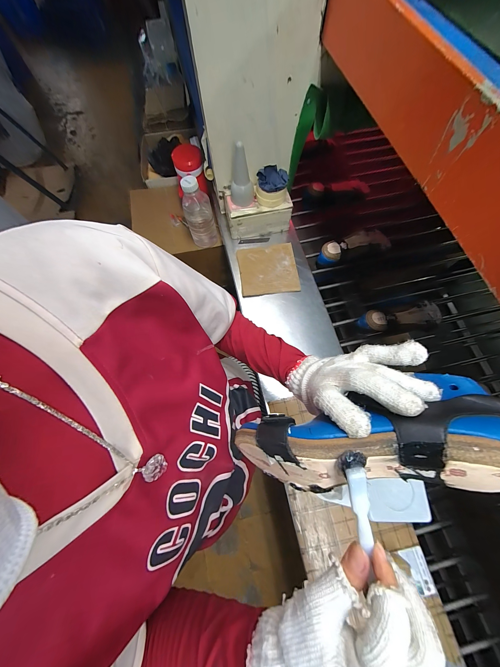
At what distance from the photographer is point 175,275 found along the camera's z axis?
246 mm

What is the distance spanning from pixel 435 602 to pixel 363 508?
1.782 feet

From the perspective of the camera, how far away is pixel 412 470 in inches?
6.91

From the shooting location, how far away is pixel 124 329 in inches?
7.39

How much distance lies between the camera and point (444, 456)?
159mm

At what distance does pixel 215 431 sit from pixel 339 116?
2.382 ft

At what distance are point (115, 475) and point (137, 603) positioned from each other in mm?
139

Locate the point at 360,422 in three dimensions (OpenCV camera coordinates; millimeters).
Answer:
(84, 68, 177)

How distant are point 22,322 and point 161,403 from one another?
0.383 ft

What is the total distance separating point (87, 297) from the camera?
0.550 feet

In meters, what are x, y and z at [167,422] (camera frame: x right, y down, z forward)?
(-0.077, 0.083, 0.216)

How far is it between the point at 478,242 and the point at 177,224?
0.906m

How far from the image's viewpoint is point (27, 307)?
0.478ft

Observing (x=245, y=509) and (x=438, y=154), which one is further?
(x=245, y=509)

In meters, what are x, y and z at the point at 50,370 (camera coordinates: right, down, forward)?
(-0.122, 0.023, 0.143)

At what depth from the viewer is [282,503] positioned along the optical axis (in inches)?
45.86

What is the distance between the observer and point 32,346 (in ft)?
0.459

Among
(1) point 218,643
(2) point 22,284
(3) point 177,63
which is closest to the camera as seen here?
(2) point 22,284

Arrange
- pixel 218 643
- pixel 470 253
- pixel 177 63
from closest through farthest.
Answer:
pixel 218 643 < pixel 470 253 < pixel 177 63

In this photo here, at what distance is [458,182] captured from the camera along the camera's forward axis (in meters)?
0.276

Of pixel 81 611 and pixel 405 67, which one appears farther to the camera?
pixel 405 67

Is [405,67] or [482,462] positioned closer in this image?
[482,462]

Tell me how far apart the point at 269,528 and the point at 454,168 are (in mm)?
1428
